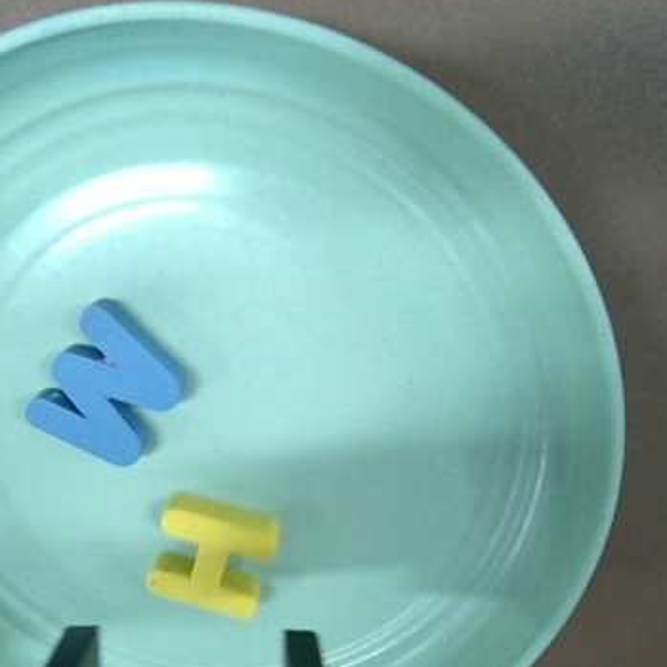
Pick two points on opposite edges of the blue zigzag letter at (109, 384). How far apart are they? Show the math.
Physical span: about 2.6 cm
Endpoints: (60, 355), (148, 408)
Span in the image = sqrt((148 - 60)^2 + (408 - 355)^2) = 103 px
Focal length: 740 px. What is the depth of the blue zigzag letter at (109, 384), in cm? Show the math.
Depth = focal length * physical span / span in the image = 740 * 2.6 / 103 = 18.7 cm
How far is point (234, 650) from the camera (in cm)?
21.8
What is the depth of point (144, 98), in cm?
16.2
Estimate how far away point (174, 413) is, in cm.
19.5
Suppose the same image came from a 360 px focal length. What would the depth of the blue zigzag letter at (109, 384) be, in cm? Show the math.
Depth = focal length * physical span / span in the image = 360 * 2.6 / 103 = 9.1 cm
